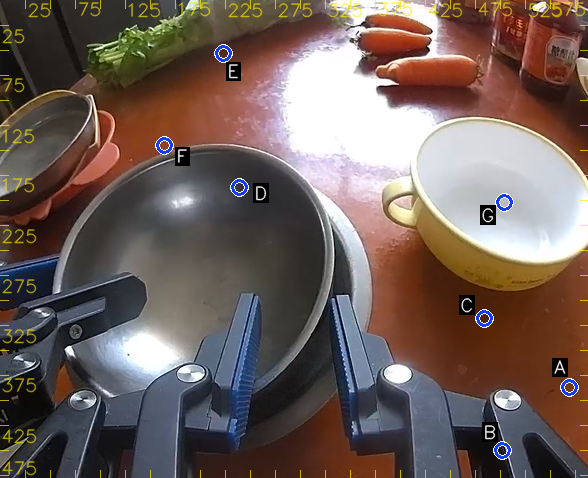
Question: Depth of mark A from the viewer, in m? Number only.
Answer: 0.135

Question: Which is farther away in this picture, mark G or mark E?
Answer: mark E

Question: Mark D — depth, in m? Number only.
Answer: 0.166

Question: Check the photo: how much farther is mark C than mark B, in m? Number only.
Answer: 0.115

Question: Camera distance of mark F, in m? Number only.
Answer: 0.292

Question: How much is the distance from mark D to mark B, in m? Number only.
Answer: 0.147

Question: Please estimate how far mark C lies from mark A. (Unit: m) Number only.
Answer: 0.065

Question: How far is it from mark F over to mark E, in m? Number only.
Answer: 0.192

